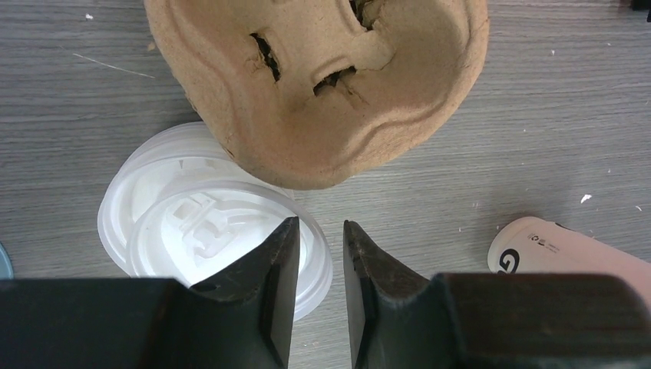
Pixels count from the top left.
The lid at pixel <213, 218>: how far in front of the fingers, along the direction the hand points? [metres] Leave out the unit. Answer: 0.008
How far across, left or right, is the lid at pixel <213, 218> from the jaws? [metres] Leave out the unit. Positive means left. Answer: +0.051
